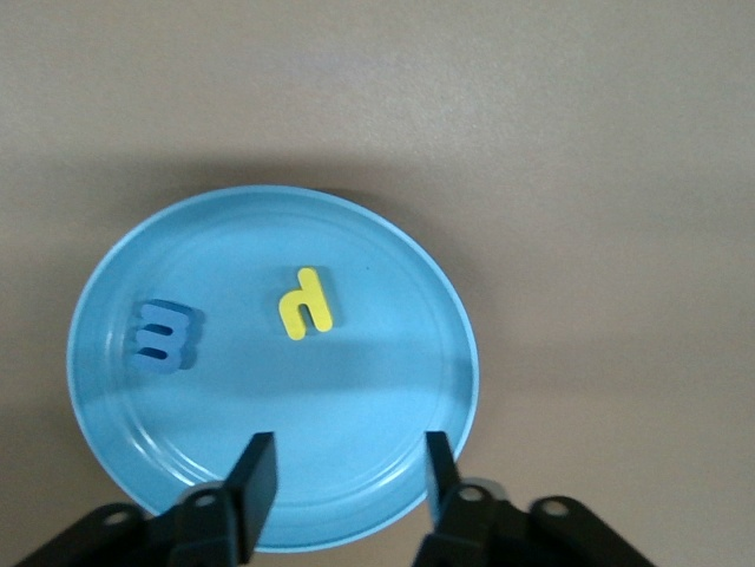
Question: What left-right and up-down translation of the end effector aligns it with the blue plate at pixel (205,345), leaving depth alone?
Answer: Move 7.9 cm to the left and 2.0 cm up to align with the blue plate.

Question: How far is the blue plate from where the picture was taken?
Answer: Somewhere near 23.6 cm.

